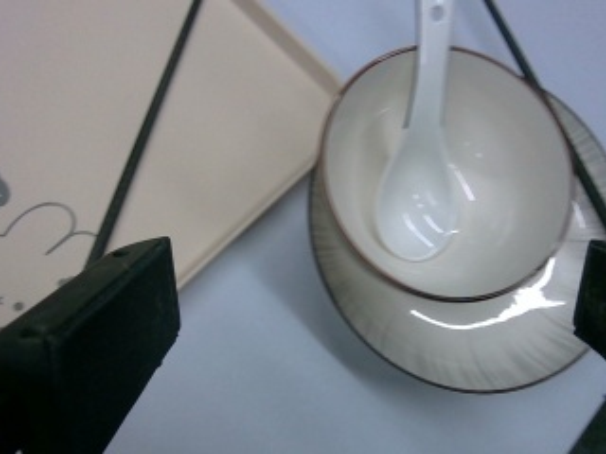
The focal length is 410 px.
(1) Guess how far the saucer at x=470, y=349 is from the lens.
[1] 61mm
[2] 115mm
[3] 402mm
[4] 215mm
Solution: [4]
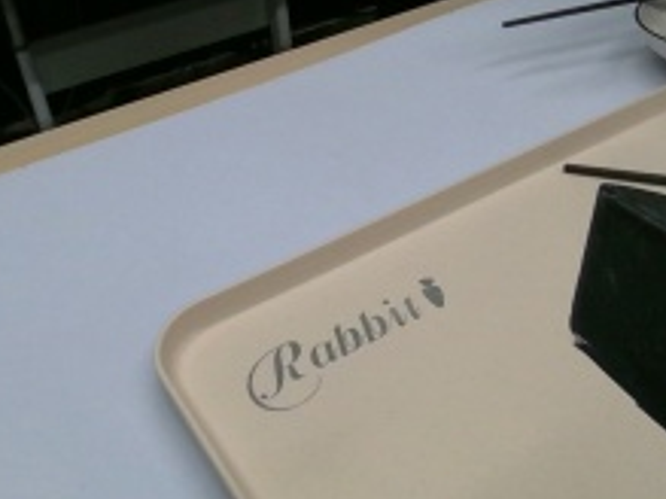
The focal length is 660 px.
(2) Guess how far the beige rabbit tray at x=521, y=454 is from the lens.
[1] 58mm
[2] 92mm
[3] 237mm
[4] 148mm
Solution: [3]
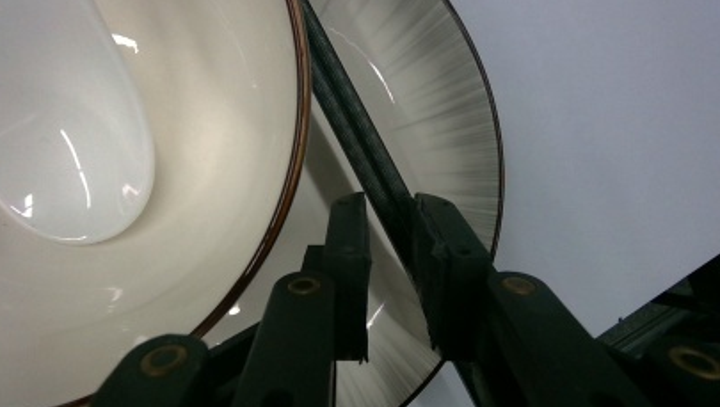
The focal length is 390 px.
(3) Guess how far the spot at x=256, y=151 is from the lens.
[1] 108mm
[2] 1141mm
[3] 521mm
[4] 238mm
Solution: [1]
